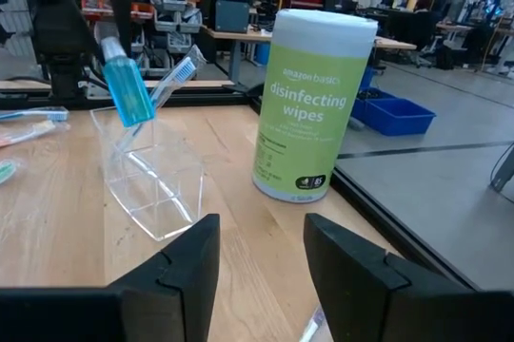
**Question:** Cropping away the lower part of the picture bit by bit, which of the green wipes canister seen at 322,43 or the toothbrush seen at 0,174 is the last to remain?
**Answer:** the green wipes canister

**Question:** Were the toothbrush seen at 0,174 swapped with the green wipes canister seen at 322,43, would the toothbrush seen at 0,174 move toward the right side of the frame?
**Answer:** yes

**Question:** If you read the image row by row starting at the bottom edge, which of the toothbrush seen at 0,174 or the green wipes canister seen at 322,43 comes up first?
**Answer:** the toothbrush

